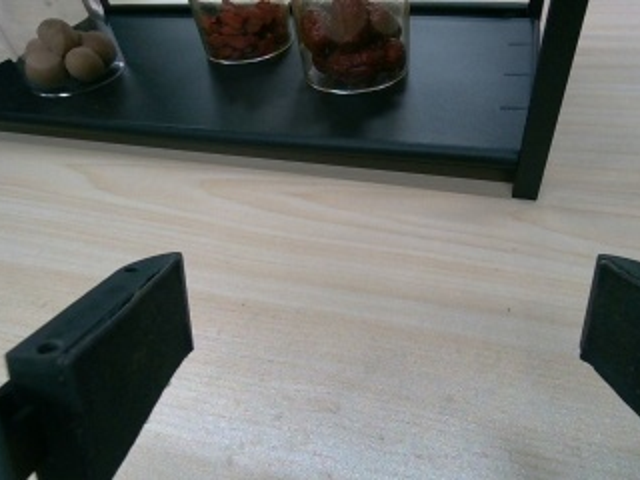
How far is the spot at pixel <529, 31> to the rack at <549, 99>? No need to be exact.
173 mm

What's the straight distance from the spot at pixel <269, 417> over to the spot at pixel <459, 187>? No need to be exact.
125 mm

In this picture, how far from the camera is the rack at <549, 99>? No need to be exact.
150 mm

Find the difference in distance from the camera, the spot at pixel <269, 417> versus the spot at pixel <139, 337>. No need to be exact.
53 mm

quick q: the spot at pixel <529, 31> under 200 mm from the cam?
no

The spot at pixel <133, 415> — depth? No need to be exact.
73 mm

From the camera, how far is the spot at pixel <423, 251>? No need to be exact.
167 mm

